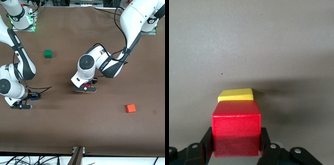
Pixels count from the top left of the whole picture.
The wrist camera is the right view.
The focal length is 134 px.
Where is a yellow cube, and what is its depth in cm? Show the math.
Position in the image: (236, 95)
Endpoints: (218, 96), (252, 94)
Size in pixels = √((252 - 218)² + (96 - 94)²) = 34 px
True size ≈ 4.9 cm
Distance = focal length · true size / size in pixels = 134 · 4.9 / 34 = 19.3 cm
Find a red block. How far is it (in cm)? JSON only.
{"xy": [236, 127], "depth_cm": 14.2}
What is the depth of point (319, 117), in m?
0.236
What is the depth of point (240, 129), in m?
0.142
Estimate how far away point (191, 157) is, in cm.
9.5
